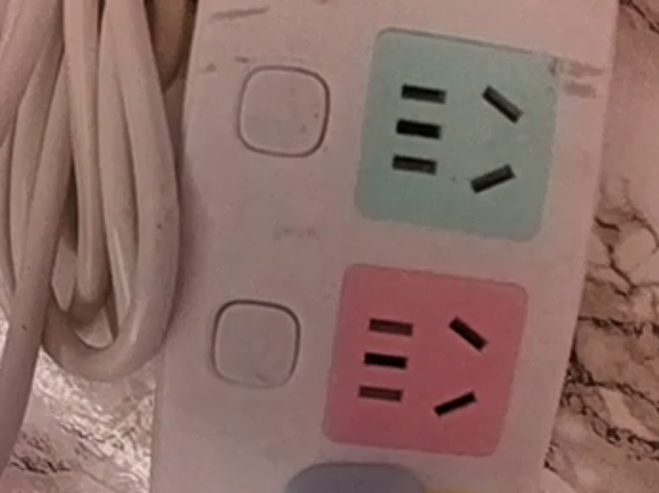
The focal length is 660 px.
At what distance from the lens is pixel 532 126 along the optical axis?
11.3 centimetres

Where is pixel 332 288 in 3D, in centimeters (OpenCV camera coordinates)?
(0.1, 0.7, 11.6)

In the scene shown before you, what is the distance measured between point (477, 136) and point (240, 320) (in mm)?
53

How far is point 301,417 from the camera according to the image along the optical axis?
0.12 meters

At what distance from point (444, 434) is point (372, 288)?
31 mm

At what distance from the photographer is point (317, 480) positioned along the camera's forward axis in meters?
0.11

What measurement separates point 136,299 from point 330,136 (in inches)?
1.74

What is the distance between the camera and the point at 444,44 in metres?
0.11

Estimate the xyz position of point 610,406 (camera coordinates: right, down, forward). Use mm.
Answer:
(70, 39, 150)

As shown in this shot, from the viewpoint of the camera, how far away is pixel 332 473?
0.381 feet

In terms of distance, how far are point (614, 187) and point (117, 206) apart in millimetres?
110

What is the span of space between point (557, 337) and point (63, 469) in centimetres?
12.1

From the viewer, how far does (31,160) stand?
126 millimetres

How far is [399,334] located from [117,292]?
0.170 feet

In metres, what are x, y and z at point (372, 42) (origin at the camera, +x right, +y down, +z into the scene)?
(0.008, -0.036, 0.112)

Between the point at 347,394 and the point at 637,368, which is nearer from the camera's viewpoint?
the point at 347,394

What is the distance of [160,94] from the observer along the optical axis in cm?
11.3

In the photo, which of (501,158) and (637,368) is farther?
(637,368)

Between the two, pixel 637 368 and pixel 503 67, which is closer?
pixel 503 67

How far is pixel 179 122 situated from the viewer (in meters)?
0.12

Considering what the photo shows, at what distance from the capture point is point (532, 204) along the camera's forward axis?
11.4 cm
